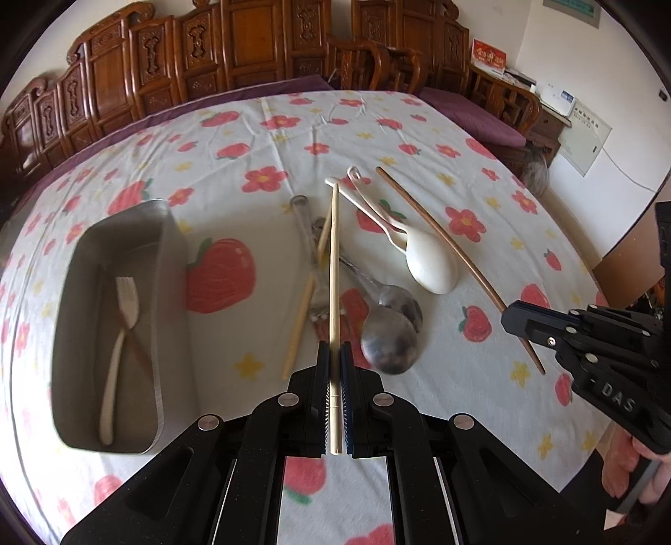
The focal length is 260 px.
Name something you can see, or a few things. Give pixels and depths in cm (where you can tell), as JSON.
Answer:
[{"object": "pale plastic fork", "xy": [126, 302], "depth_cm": 17.5}, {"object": "pale wooden chopstick", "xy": [334, 260]}, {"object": "metal fork", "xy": [308, 239], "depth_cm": 23.8}, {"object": "metal tray", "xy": [168, 252], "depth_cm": 17.0}]

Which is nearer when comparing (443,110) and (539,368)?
(539,368)

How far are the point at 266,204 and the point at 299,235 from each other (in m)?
0.060

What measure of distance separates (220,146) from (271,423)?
0.399m

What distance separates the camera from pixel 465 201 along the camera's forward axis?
0.293m

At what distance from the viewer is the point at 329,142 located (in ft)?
1.115

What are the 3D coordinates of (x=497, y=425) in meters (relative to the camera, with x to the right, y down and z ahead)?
(0.132, 0.114, 0.156)

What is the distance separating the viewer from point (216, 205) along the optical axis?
0.258 m

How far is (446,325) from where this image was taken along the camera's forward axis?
0.661ft

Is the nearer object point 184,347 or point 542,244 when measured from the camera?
point 184,347

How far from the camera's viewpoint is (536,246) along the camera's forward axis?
26.6cm

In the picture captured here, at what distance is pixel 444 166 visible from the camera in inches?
13.20

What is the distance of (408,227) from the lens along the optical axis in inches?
9.33

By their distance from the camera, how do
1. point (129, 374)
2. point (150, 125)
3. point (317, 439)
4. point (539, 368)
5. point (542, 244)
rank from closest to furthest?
point (317, 439)
point (129, 374)
point (539, 368)
point (542, 244)
point (150, 125)

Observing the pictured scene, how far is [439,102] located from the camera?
0.771m

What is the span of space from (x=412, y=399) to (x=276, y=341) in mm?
110

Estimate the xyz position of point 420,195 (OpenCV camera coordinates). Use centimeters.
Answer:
(10.4, -11.0, 28.8)

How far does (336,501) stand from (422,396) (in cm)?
9.9
